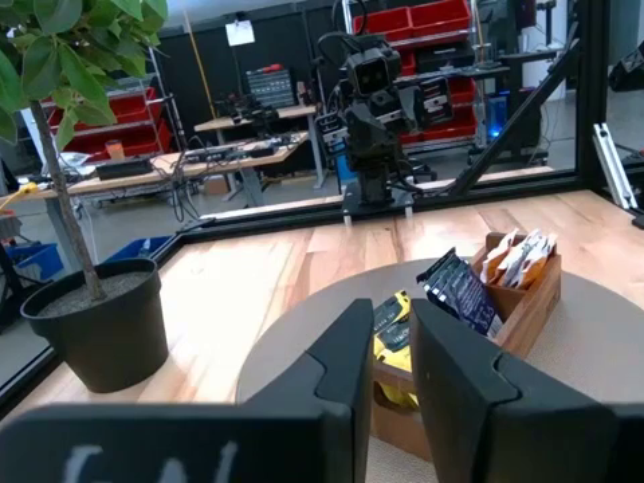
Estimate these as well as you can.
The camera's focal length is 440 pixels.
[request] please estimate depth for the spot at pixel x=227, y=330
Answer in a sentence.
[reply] That's 50 centimetres.
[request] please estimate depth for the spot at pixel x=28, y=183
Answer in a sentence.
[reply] That's 233 centimetres.
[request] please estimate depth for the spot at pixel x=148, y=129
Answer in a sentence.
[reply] That's 437 centimetres.
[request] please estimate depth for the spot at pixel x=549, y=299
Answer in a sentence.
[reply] That's 40 centimetres.
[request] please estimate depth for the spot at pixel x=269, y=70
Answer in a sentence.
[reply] That's 434 centimetres.
